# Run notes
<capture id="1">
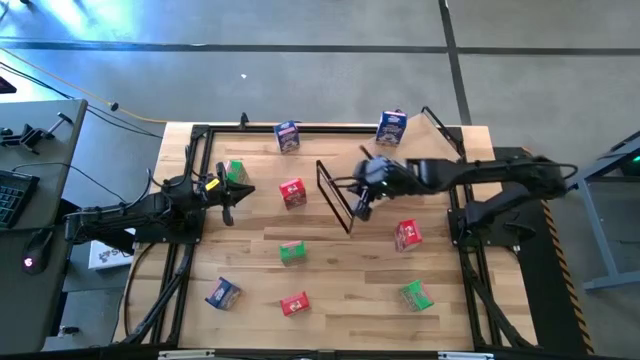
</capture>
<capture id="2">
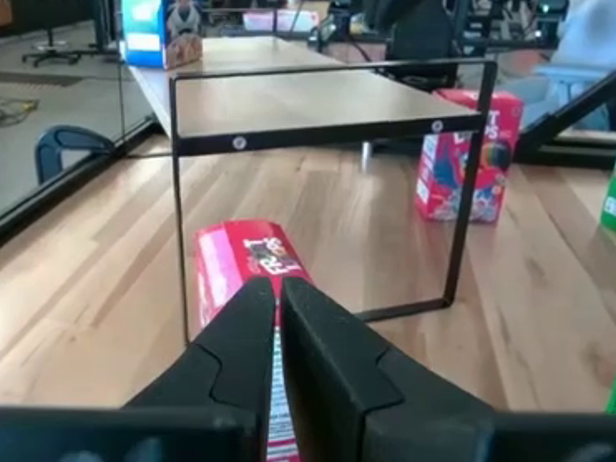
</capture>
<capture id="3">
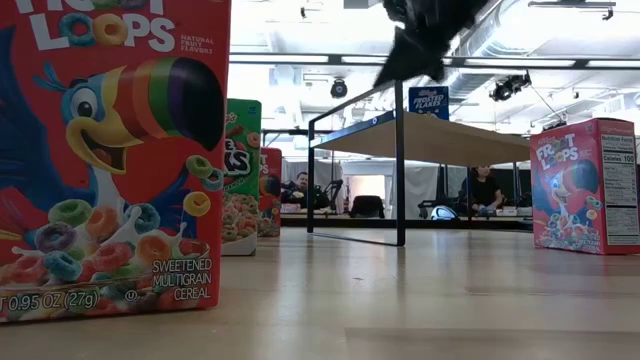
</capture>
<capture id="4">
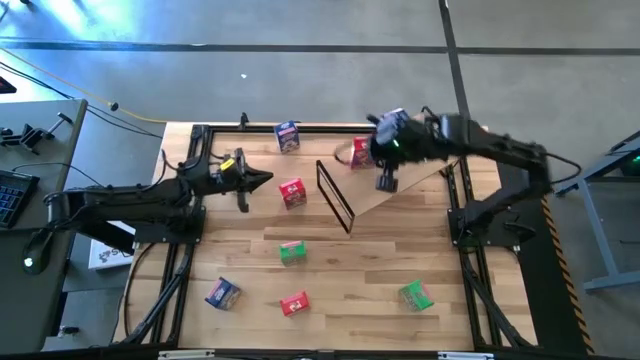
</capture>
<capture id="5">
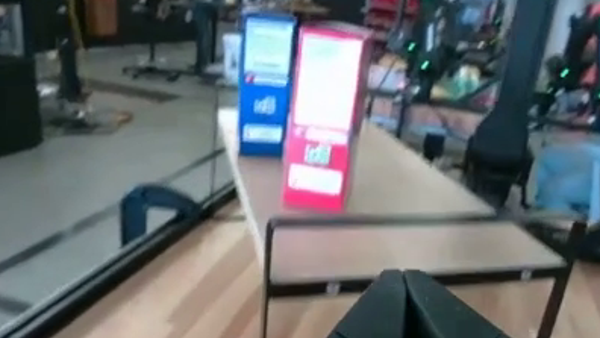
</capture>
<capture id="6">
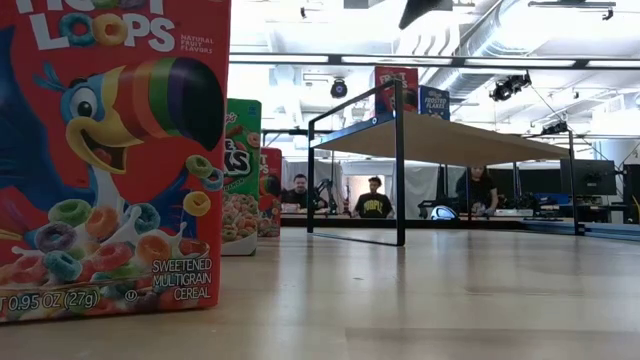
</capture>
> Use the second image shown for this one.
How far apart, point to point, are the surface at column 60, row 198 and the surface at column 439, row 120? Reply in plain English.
Somewhere around 40.0 cm.
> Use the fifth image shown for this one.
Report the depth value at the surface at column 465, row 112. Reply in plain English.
I'd estimate 178.5 cm.
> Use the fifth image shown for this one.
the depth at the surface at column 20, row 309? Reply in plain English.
Roughly 179.9 cm.
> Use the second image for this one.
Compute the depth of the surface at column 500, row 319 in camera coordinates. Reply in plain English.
Somewhere near 41.3 cm.
